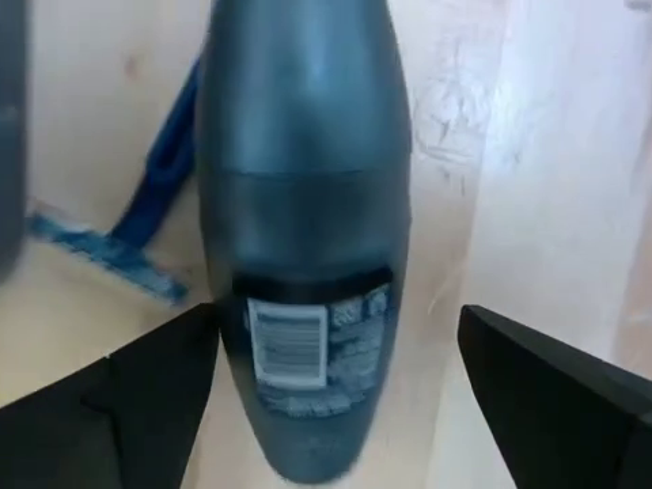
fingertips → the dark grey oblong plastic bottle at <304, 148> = 0.05 meters
